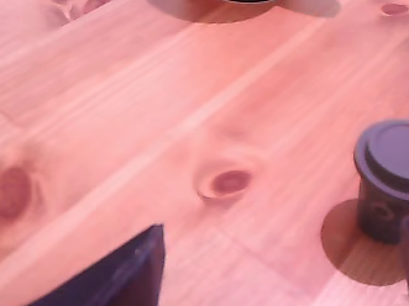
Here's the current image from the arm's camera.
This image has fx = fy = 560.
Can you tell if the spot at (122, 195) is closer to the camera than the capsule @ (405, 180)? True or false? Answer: False
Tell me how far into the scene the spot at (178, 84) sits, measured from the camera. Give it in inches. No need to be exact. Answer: Approximately 10 in
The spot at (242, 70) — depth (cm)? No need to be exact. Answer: Approximately 27 cm
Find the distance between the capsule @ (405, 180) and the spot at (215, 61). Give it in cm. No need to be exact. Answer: Approximately 13 cm
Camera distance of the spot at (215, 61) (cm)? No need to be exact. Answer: Approximately 28 cm
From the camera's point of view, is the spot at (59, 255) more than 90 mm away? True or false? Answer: True
